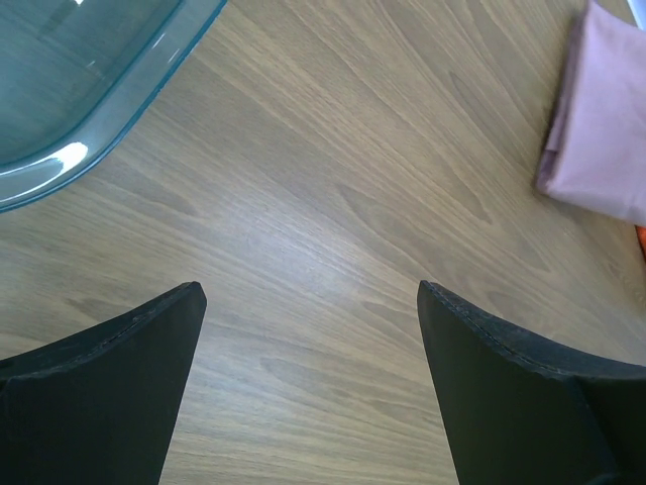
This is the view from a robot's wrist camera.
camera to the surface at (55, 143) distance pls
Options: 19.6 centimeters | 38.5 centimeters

19.6 centimeters

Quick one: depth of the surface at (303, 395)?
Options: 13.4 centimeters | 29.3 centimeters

29.3 centimeters

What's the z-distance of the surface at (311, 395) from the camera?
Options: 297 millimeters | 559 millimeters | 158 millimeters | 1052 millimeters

297 millimeters

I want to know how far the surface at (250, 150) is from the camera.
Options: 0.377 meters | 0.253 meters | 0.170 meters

0.253 meters

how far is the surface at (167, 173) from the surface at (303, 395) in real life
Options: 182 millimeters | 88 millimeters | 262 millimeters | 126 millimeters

182 millimeters

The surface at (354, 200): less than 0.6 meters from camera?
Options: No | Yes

Yes

